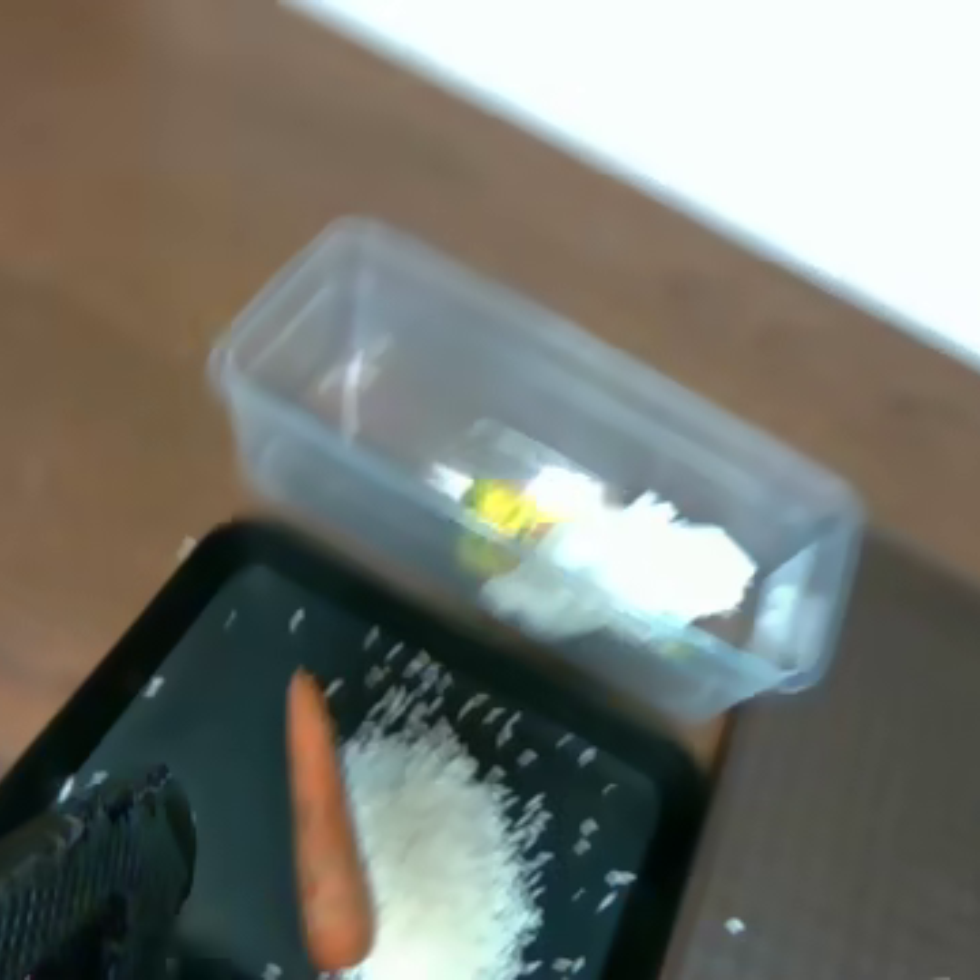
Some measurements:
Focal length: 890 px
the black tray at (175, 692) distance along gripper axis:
256 mm
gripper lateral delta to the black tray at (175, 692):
Left by 191 mm
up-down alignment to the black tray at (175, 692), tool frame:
Down by 193 mm
